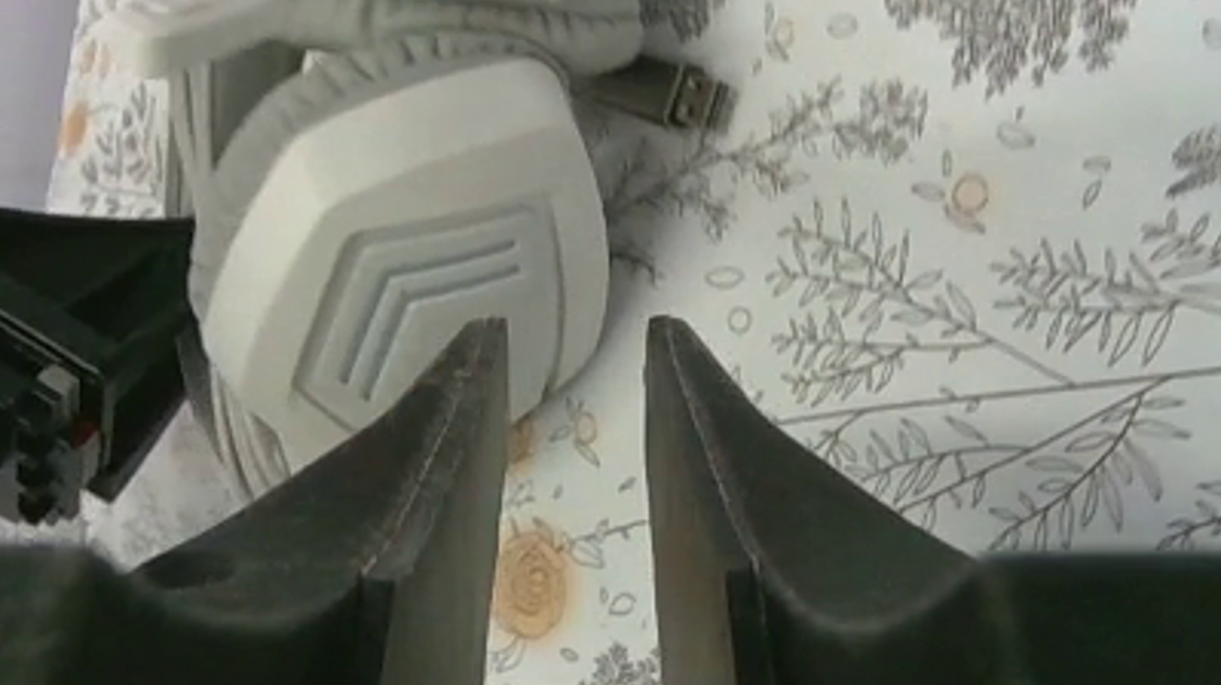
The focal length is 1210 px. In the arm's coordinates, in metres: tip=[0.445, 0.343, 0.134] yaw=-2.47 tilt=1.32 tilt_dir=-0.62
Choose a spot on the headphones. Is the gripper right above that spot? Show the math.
Headphones: at (390, 185)
Spot straight below the gripper: (1019, 433)
Error right in the picture ≈ -0.076 m
Error up in the picture ≈ 0.045 m
Picture right, in the arm's axes = (cos(yaw), sin(yaw)) = (cos(-2.47), sin(-2.47)) = (-0.783, -0.622)
Picture up, in the arm's axes = (-sin(yaw), cos(yaw)) = (0.622, -0.783)
Move = error right · picture right + error up · picture up = -0.076 · (-0.783, -0.622) + 0.045 · (0.622, -0.783) = (0.087, 0.012) m
Goal = tip + move = (0.445, 0.343) + (0.087, 0.012) = (0.532, 0.355) m
Length of the move = √(0.087² + 0.012²) = 0.088 m
Lined up (within 0.02 m)? 0.088 ≥ 0.02, so no
